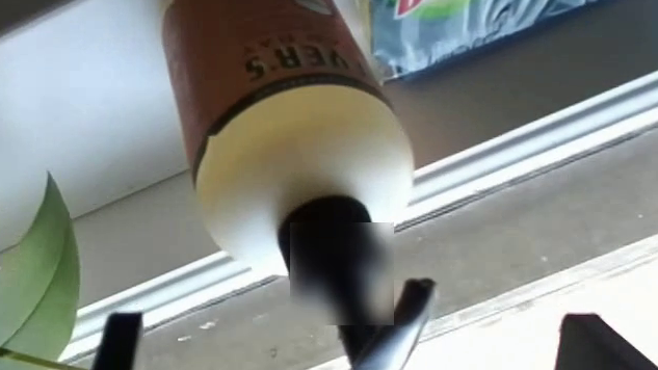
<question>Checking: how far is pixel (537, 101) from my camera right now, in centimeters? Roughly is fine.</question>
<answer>34cm</answer>
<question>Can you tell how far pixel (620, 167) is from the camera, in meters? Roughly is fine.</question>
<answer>0.38m</answer>
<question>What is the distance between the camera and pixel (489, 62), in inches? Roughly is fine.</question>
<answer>14in</answer>
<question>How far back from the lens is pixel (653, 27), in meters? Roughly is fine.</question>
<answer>0.35m</answer>
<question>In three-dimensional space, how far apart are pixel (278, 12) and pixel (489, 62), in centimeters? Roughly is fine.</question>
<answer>13cm</answer>
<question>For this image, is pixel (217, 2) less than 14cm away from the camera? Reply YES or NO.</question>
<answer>NO</answer>
